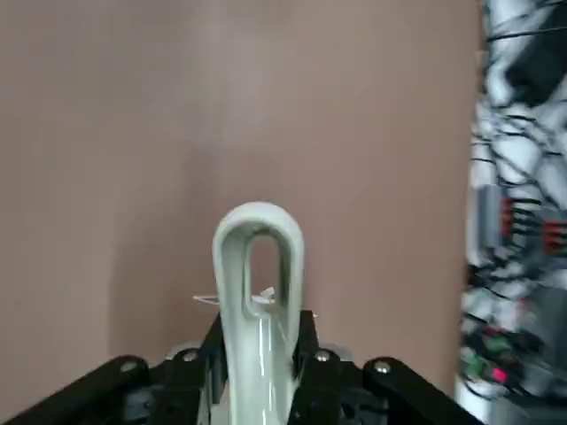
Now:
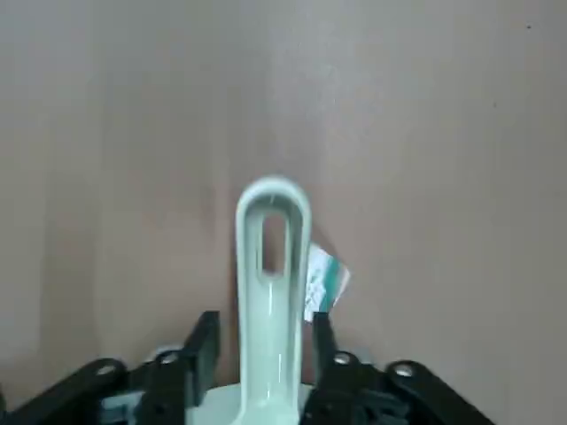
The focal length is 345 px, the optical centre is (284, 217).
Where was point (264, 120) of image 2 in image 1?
[82, 86]
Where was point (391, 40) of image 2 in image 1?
[168, 53]
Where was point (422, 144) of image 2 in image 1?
[183, 114]
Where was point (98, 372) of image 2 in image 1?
on the gripper
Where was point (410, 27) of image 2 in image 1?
[180, 48]
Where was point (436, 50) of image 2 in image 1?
[195, 63]
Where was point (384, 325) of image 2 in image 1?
[152, 220]
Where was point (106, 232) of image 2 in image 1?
out of view
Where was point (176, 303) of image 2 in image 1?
[6, 193]
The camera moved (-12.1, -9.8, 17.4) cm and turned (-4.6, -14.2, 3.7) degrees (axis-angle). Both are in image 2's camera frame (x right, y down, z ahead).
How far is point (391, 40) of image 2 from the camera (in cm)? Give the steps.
Same point in image 1: (168, 53)
Lens distortion: small
Corrected for the turn = (168, 53) rotated by (4.6, 14.2, -3.7) degrees = (244, 33)
Disparity in x = 244 − 391 = -147 px
Pixels from centre = 244 − 284 = -40 px
Depth = (focal length × move right − pixels from centre × move ahead) / disparity = (345 × (-12.1) − (-40) × 17.4) / (-147) = (-4174.5 − (-696)) / (-147) = -3478.5 / (-147) = 23.7 cm
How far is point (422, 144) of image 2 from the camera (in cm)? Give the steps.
Same point in image 1: (183, 114)
Lens distortion: small
Corrected for the turn = (183, 114) rotated by (4.6, 14.2, -3.7) degrees = (263, 92)
Disparity in x = 263 − 422 = -159 px
Pixels from centre = 263 − 284 = -21 px
Depth = (focal length × move right − pixels from centre × move ahead) / disparity = (345 × (-12.1) − (-21) × 17.4) / (-159) = (-4174.5 − (-365.4)) / (-159) = -3809.1 / (-159) = 24.0 cm
